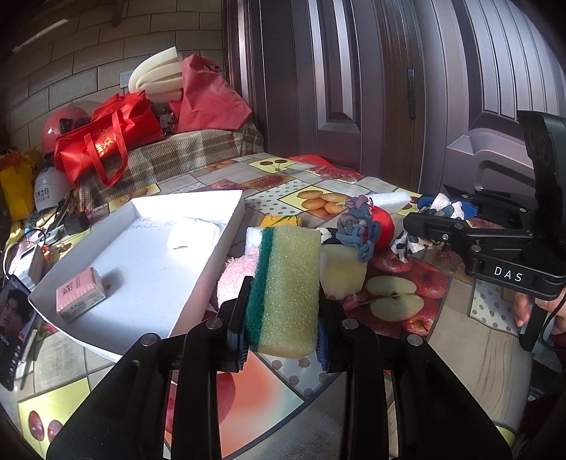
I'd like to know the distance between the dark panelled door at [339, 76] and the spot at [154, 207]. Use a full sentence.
The real-world distance between the dark panelled door at [339, 76] and the spot at [154, 207] is approximately 78.3 cm.

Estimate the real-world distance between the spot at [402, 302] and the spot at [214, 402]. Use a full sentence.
The Euclidean distance from the spot at [402, 302] to the spot at [214, 402] measures 20.0 cm.

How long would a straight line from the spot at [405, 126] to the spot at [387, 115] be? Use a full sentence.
The estimated distance from the spot at [387, 115] to the spot at [405, 126] is 6.1 cm.

